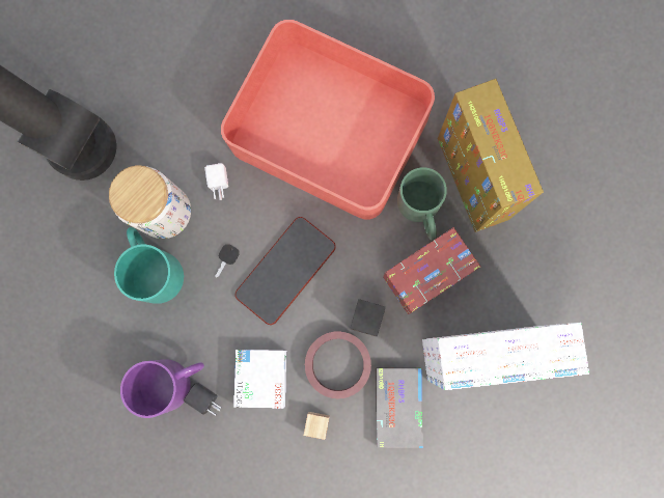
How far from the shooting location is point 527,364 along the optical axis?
2.727ft

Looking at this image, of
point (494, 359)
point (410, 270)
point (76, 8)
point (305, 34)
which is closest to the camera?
point (494, 359)

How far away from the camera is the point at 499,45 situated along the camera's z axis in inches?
43.45

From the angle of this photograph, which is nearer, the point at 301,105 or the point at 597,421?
the point at 597,421

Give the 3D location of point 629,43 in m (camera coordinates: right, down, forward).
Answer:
(0.467, -0.324, 1.096)

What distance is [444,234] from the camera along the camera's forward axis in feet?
3.249

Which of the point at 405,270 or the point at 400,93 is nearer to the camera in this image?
the point at 405,270

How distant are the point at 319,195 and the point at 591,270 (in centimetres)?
42.7

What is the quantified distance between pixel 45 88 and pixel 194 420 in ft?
1.903

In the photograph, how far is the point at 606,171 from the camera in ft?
3.513

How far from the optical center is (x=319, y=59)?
3.636 ft

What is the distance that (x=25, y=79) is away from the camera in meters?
1.125

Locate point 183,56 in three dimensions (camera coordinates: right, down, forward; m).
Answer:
(-0.239, -0.309, 1.120)

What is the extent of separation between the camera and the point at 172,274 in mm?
1009

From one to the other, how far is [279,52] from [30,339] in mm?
591

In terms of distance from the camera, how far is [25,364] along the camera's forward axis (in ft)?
3.493

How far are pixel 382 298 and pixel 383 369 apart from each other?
10.9 centimetres
